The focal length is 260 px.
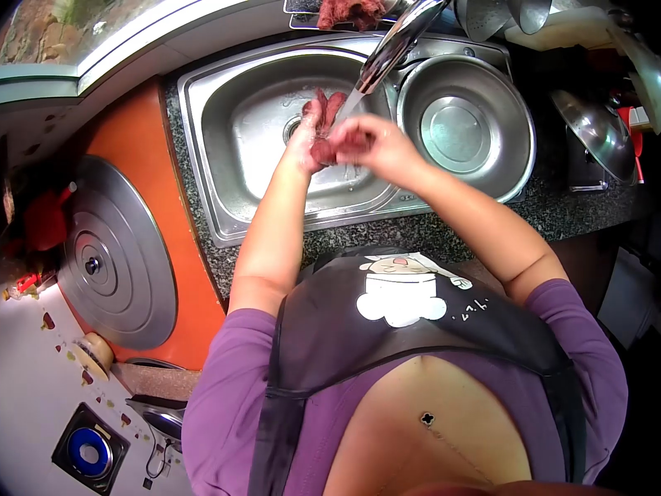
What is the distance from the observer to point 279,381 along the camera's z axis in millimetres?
176

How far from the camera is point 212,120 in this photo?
50.3cm

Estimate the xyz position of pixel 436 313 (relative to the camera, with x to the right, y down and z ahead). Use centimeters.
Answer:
(10.2, 6.2, 22.5)

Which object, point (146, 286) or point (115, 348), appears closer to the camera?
point (146, 286)

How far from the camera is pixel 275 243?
0.364 meters

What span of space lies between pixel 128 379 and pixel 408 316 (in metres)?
1.241

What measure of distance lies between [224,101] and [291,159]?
29.4 centimetres

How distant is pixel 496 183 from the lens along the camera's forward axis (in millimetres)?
518

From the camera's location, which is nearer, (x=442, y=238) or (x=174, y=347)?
(x=442, y=238)

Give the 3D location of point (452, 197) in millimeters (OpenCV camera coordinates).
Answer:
(152, -63, 289)

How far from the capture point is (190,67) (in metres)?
0.401

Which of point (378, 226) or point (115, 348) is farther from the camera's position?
point (115, 348)

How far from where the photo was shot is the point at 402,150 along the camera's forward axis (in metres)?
0.293

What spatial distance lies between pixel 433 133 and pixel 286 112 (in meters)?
0.401

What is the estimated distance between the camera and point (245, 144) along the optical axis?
25.79 inches

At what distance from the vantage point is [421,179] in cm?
30.0

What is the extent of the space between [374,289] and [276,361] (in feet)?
0.382

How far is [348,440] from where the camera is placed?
15.1cm

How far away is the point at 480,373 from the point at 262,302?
25.6 cm

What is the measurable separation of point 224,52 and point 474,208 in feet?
1.867

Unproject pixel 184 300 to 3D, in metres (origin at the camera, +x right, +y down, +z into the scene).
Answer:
(-0.395, 0.139, 0.597)
